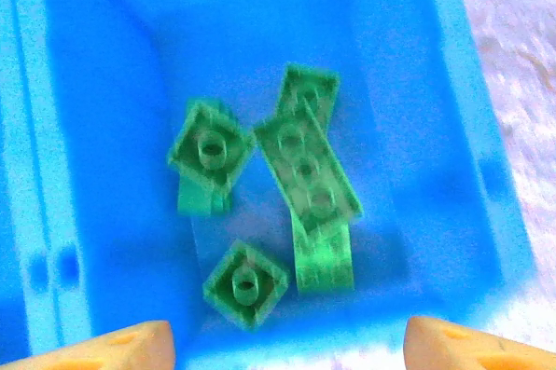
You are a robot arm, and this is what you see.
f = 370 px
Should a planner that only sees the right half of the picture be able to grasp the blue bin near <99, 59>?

No.

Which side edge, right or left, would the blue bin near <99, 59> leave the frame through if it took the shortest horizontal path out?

Left.

